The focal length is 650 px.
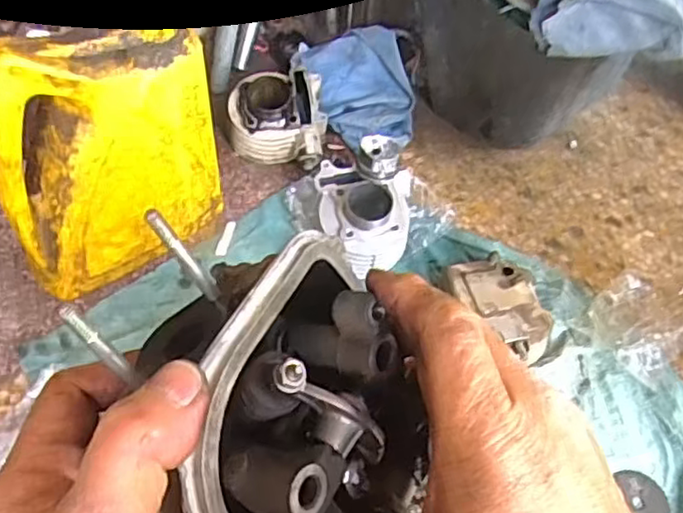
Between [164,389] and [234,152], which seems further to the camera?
[234,152]

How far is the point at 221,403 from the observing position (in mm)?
209

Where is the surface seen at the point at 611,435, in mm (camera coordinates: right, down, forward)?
(287, 190, 691)

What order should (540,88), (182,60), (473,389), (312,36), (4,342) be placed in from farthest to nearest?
(312,36) > (540,88) > (4,342) > (182,60) > (473,389)

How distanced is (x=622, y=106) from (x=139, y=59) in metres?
0.76

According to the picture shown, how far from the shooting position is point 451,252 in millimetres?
815

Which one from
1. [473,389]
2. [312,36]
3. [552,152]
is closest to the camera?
[473,389]

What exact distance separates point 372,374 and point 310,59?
814 millimetres

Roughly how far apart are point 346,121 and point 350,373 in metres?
0.72

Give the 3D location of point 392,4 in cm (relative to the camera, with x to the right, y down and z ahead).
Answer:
(7.8, -38.9, 100.4)

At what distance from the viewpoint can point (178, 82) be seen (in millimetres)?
626

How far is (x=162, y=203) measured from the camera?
716 millimetres

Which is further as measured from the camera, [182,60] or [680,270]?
[680,270]

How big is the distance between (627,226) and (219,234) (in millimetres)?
540

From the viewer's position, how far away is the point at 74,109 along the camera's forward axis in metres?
0.59

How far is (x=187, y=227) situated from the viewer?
0.77m

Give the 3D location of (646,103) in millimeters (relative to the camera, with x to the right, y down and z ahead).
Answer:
(480, -241, 1024)

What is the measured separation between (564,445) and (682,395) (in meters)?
0.63

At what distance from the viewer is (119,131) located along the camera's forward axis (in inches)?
23.93

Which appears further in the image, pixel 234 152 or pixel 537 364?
pixel 234 152

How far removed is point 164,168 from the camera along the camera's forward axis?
2.245 feet

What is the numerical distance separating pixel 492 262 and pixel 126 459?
632mm

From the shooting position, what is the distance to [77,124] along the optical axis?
0.59m
